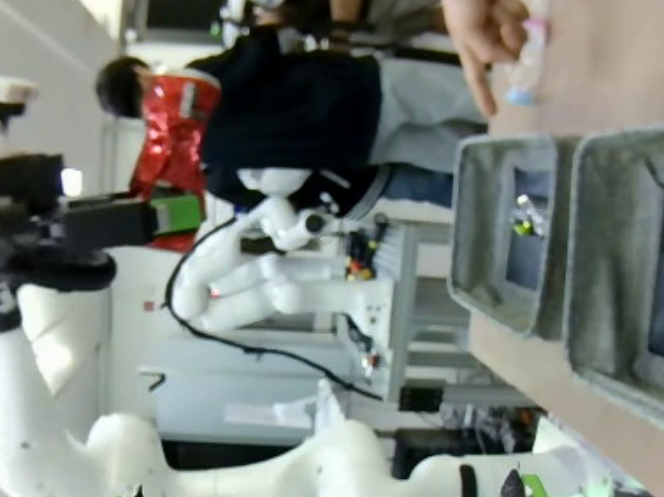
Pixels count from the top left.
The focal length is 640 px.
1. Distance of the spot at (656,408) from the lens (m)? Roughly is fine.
0.4 m
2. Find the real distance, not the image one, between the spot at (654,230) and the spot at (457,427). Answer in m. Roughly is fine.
2.5 m
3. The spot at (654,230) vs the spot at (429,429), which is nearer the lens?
The spot at (654,230)
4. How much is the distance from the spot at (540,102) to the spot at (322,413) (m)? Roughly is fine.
2.0 m
